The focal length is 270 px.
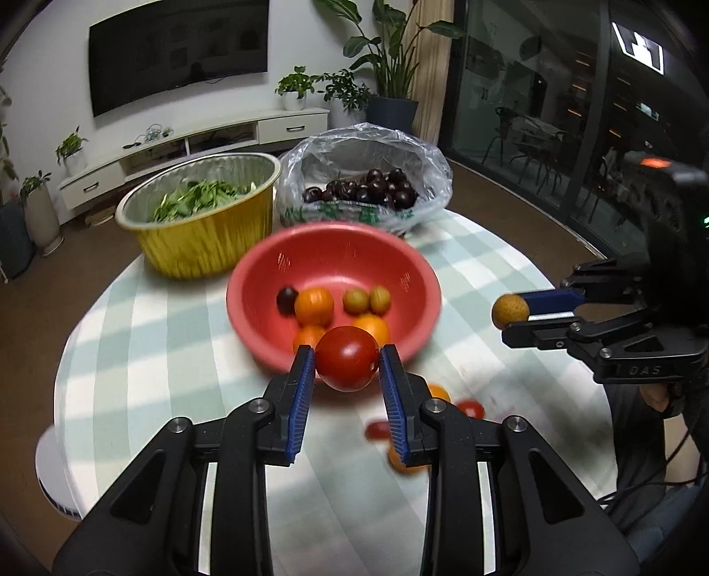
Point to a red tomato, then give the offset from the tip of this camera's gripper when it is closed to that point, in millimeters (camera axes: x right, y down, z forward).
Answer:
(347,364), offset (1, 1, -14)

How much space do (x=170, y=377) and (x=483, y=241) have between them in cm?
48.9

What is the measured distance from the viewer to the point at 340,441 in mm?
194

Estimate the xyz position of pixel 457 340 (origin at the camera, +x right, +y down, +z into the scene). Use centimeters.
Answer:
(12.1, 6.1, 27.3)

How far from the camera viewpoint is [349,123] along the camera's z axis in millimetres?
1839

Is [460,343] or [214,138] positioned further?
[214,138]

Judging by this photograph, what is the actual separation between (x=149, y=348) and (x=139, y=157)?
1981 mm

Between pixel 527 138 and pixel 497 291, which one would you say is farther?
pixel 527 138

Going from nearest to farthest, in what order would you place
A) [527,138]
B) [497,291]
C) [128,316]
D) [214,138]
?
[128,316] < [497,291] < [214,138] < [527,138]

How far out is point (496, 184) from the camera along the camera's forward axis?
2.022 meters

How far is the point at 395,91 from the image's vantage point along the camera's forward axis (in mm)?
1745

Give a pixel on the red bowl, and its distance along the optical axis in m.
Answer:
[337,248], 0.324 m

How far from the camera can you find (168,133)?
4.543 feet

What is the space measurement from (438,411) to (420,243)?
35.4cm

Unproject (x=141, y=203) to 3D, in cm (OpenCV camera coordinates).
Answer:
(-32.1, -12.7, 32.8)

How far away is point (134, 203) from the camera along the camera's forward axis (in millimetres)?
309

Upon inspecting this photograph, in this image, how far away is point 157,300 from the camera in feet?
0.951

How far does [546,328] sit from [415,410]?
0.115m

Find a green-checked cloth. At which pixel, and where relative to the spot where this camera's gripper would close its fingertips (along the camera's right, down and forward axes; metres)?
(133, 337), offset (-0.247, 0.028, 0.113)

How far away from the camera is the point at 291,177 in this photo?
1.136ft
